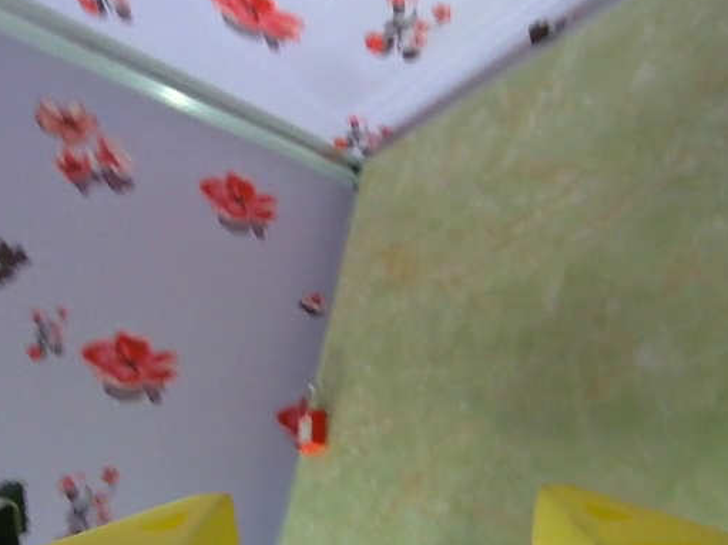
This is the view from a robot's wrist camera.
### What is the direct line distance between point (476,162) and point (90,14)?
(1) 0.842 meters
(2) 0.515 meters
(2) 0.515 meters

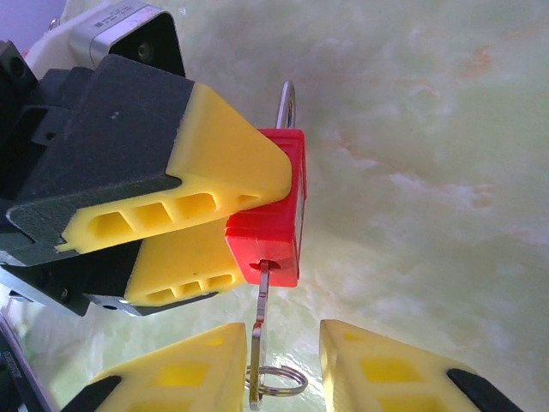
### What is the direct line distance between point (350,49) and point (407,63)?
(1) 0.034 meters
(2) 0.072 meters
(1) 0.034 meters

